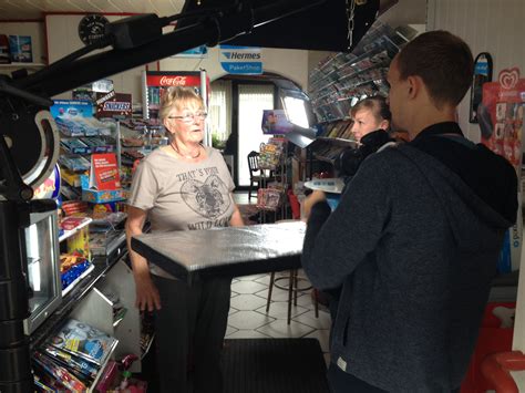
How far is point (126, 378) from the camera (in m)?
2.717
